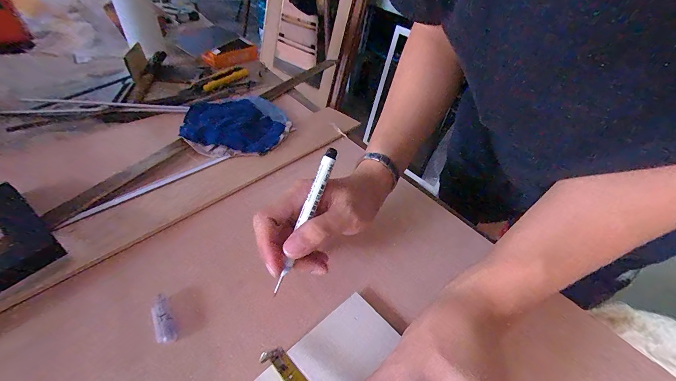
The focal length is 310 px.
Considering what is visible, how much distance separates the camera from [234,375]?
0.780 ft

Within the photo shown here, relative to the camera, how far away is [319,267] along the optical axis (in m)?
0.264

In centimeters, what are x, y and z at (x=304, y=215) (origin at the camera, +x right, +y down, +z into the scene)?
(-2.7, 2.0, 25.1)

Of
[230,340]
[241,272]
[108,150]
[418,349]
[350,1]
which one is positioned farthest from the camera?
[350,1]

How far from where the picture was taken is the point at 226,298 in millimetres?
288

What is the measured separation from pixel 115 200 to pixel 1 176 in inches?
7.26

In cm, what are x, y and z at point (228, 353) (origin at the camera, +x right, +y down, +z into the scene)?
(-9.0, 13.3, 25.0)

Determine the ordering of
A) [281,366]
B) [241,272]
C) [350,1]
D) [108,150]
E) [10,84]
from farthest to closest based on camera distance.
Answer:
1. [350,1]
2. [10,84]
3. [108,150]
4. [241,272]
5. [281,366]

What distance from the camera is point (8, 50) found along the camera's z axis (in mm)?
599

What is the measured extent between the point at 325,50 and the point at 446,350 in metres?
1.986

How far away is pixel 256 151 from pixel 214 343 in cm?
25.3

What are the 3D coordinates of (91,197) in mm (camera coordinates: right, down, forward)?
(-276, 8, 343)

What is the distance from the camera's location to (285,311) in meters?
0.280

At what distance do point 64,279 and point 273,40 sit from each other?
2.008m

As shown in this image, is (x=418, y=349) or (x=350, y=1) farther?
(x=350, y=1)

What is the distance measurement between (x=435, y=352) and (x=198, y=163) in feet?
1.166

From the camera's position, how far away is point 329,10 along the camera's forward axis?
198.4 centimetres

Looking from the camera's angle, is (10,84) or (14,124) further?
(10,84)

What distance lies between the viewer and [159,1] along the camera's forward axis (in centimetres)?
85.3

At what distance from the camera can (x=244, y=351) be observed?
25.1 cm

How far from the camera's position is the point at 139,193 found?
0.359m

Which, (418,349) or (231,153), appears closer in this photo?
(418,349)

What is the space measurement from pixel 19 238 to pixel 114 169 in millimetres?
208
